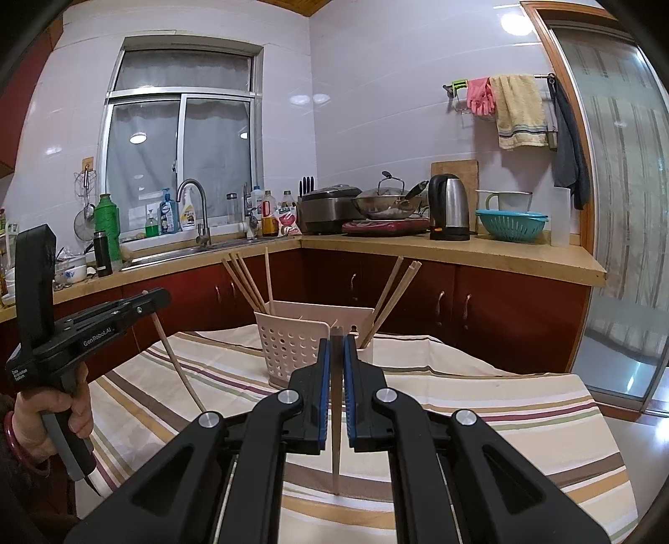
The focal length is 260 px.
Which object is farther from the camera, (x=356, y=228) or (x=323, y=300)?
(x=323, y=300)

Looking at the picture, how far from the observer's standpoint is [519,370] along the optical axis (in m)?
0.529

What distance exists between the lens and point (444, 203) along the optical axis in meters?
0.760

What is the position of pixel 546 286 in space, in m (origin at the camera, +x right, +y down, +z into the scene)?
(0.492, 0.007, 0.449)

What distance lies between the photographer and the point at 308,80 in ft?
5.218

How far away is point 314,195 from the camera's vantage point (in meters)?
1.198

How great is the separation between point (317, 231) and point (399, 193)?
0.453 metres

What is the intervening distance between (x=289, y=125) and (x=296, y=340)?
1746mm

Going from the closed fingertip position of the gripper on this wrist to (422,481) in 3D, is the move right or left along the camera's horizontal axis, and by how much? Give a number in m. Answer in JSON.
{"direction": "right", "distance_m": 0.018}

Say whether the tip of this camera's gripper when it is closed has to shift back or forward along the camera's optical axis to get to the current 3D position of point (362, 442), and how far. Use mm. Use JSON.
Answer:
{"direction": "back", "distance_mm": 69}

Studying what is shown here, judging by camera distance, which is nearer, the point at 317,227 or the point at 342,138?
the point at 317,227

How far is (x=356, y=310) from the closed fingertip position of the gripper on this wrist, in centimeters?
26.3

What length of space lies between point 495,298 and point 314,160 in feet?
5.424

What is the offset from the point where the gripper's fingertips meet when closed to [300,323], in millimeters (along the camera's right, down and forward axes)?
(-52, 21, 229)

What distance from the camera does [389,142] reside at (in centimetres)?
129.1

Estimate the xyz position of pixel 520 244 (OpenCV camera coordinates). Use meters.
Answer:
(0.634, -0.133, 0.706)

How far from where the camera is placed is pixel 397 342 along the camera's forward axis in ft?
1.913

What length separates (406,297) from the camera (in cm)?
77.6

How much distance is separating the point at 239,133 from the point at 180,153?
1.600ft

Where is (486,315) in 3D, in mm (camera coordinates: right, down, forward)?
(397, 86, 590)

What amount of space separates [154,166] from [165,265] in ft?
3.132

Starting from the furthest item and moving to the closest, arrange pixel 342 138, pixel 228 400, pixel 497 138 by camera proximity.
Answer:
1. pixel 342 138
2. pixel 497 138
3. pixel 228 400

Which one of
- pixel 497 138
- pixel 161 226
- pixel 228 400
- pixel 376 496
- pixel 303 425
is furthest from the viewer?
pixel 161 226

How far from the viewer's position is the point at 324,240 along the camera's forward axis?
3.348ft

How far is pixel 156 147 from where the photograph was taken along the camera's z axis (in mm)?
1155

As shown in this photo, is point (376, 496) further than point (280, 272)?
No

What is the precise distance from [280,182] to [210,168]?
50.2 cm
